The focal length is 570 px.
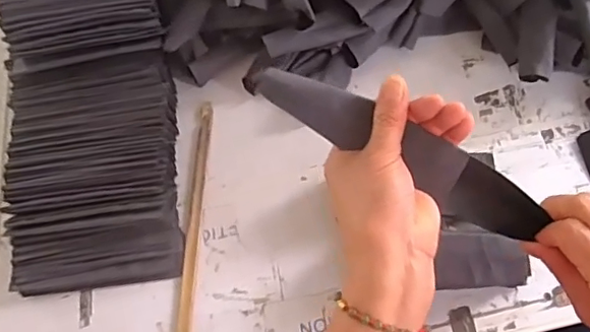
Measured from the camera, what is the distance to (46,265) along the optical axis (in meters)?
0.587

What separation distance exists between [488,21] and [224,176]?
34.2 cm

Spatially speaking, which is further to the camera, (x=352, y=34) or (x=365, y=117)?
(x=352, y=34)

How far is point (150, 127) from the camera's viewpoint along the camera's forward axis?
607mm

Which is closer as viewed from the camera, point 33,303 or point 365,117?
point 365,117

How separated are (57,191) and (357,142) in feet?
1.126

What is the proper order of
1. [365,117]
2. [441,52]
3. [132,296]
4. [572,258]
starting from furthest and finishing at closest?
[441,52]
[132,296]
[365,117]
[572,258]

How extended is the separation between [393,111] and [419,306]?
0.126 metres

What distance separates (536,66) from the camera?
57.2cm

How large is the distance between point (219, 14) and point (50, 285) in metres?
0.327

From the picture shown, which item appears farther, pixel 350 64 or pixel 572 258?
pixel 350 64

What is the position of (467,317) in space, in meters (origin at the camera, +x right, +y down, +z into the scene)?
(0.165, 0.145, 0.533)

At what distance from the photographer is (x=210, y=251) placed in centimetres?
59.2

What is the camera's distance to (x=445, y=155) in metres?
0.382

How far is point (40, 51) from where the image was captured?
0.633 metres

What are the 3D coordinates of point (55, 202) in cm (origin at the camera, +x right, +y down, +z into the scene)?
(-22.8, 3.4, 59.1)

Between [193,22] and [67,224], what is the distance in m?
0.248

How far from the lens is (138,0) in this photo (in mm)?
618

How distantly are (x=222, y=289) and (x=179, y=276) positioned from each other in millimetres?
44

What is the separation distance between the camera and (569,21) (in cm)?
57.8

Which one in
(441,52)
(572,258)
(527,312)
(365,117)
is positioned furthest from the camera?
(441,52)

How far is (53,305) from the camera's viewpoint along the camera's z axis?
0.591 metres

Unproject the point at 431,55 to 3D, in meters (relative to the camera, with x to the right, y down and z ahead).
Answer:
(0.162, -0.131, 0.654)
